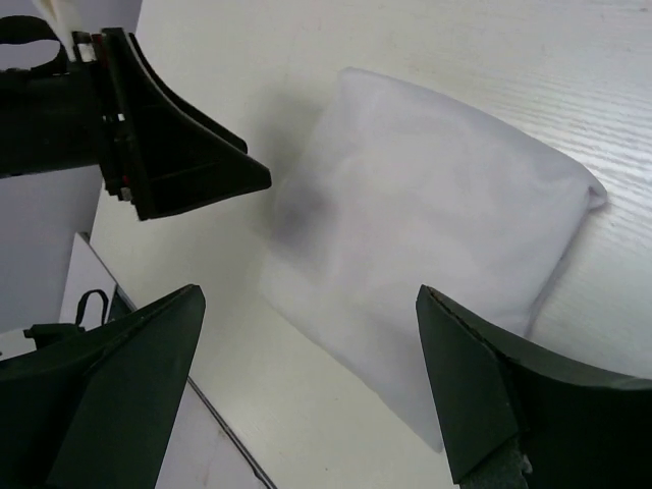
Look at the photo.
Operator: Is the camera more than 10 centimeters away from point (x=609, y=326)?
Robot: Yes
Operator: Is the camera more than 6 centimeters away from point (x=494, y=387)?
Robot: Yes
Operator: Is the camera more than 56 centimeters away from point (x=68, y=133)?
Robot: No
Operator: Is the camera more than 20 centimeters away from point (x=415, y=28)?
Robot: Yes
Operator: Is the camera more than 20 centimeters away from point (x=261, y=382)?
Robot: Yes
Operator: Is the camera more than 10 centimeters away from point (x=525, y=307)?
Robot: Yes
